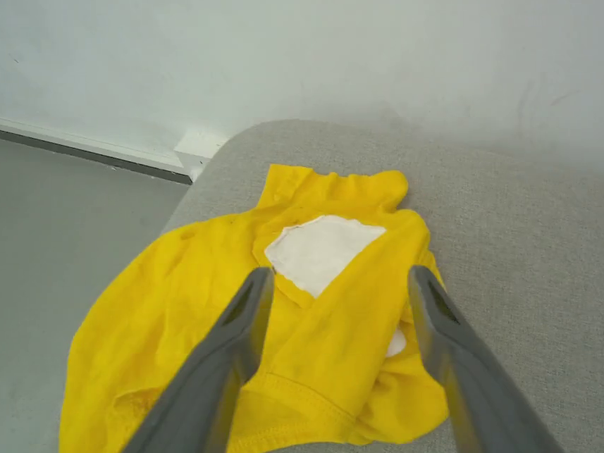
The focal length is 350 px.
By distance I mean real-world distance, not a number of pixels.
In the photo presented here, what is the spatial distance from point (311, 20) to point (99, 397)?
15.87 inches

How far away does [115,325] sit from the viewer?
0.864 ft

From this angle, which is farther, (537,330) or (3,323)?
(3,323)

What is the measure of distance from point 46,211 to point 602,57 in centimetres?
109.8

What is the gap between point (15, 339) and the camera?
0.724 meters

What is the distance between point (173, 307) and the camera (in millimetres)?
248

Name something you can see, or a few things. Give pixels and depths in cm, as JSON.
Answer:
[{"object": "grey floor", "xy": [11, 263], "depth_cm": 83.7}]

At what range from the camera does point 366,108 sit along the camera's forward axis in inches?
18.19

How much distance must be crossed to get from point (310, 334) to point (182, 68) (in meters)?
0.520

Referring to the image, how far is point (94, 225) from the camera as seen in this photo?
0.864m

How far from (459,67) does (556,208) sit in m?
0.181

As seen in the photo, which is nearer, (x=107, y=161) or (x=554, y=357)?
(x=554, y=357)

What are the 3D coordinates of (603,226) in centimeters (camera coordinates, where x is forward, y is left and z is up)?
(27.9, -27.5, 0.0)

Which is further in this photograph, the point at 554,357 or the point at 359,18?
the point at 359,18

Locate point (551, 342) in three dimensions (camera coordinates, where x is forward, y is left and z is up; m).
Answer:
(0.220, -0.174, -0.082)

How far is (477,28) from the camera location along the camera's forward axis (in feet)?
1.037

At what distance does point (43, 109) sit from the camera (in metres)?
0.904

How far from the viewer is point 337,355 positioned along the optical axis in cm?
17.9
